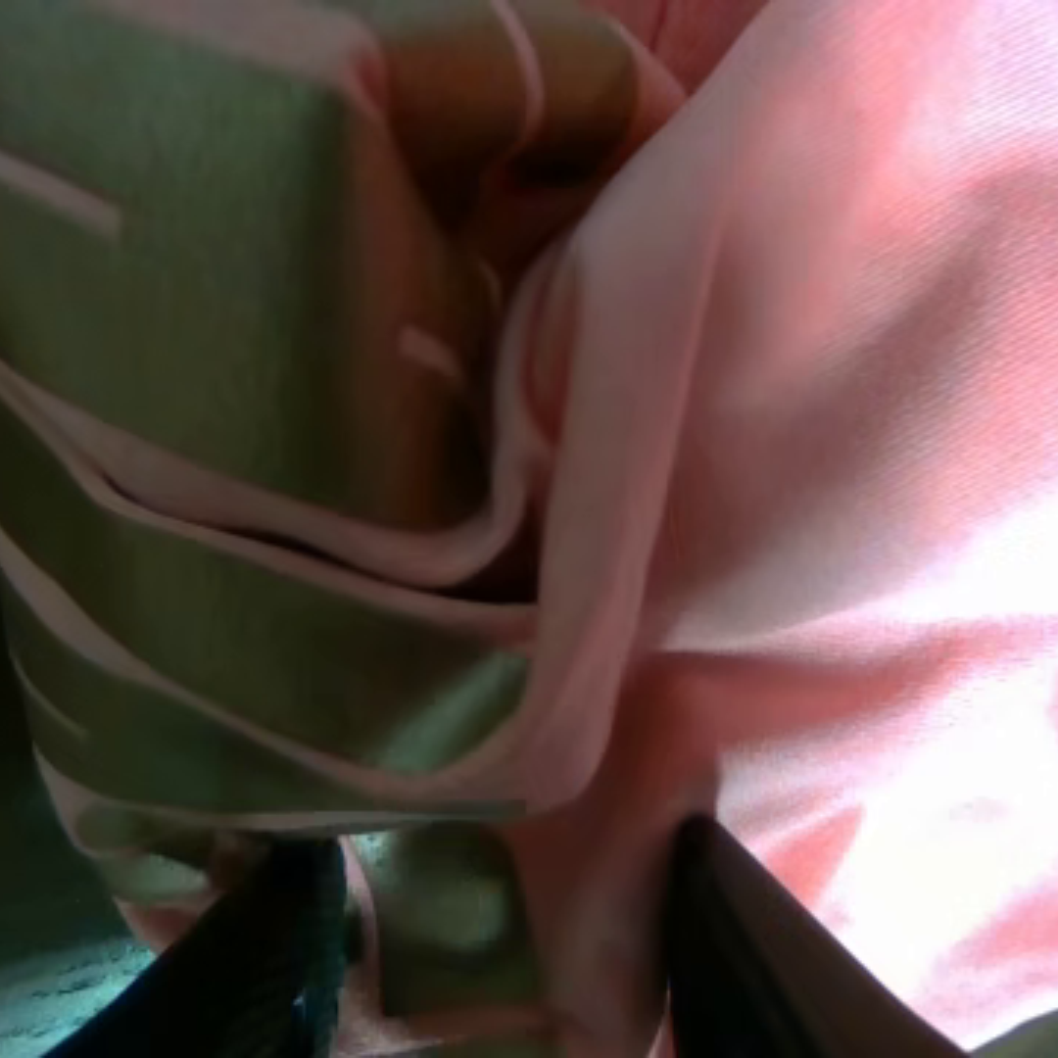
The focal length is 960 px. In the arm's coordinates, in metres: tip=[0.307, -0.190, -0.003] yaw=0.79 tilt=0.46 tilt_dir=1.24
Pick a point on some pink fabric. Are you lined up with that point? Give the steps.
Pink fabric: pixel (965, 310)
Spot straight below the gripper: (478, 868)
Offset right in the image ≈ 0.047 m
Offset up in the image ≈ 0.055 m
Image right, in the arm's axes = (cos(yaw), sin(yaw)) = (cos(0.79), sin(0.79)) = (0.704, 0.710)
Image up, in the arm's axes = (-sin(yaw), cos(yaw)) = (-0.710, 0.704)
Move = offset right × image right + offset up × image up = 0.047 × (0.704, 0.710) + 0.055 × (-0.710, 0.704) = (-0.006, 0.072) m
Target = tip + move = (0.307, -0.190) + (-0.006, 0.072) = (0.301, -0.118) m
Length of the move = √((-0.006)² + 0.072²) = 0.072 m
Lined up (within 0.02 m)? 0.072 ≥ 0.02, so no
